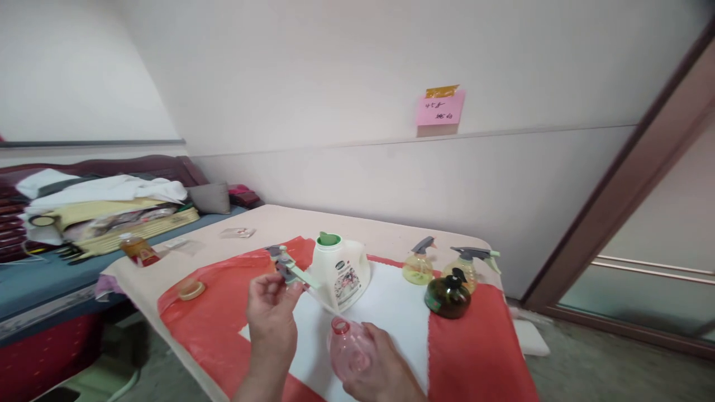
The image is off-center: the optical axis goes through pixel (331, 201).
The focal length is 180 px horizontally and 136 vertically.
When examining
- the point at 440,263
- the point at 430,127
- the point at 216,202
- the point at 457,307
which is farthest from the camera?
the point at 216,202

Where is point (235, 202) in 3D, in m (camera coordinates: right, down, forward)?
(-0.725, 0.009, 1.334)

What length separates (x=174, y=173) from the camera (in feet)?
4.595

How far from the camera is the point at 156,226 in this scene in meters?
0.952

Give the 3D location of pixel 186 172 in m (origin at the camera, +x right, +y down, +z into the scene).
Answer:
(-1.172, -0.320, 1.431)

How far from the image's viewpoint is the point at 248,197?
1302mm

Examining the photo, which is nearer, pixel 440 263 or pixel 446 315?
pixel 446 315

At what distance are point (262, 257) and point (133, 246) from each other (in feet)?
1.621

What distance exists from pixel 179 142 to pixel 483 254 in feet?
6.933

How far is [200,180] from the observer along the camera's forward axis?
151.1 cm

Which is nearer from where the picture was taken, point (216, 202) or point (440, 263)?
point (440, 263)

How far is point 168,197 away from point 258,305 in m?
1.134

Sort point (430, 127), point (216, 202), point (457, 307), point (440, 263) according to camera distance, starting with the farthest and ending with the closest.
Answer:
point (216, 202) > point (430, 127) > point (440, 263) > point (457, 307)

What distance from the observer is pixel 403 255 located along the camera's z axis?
2.090 feet

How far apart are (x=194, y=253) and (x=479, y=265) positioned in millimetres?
1071

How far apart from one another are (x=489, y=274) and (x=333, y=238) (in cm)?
52.2

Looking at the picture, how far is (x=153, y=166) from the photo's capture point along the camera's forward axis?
1.319 m

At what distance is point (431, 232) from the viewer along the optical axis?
0.742 m

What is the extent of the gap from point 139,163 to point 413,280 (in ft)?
6.428

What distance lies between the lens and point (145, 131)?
54.81 inches

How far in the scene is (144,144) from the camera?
1.398 m

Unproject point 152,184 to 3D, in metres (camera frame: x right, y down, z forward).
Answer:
(-1.009, -0.131, 0.993)

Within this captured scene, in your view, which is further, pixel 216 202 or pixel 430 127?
pixel 216 202
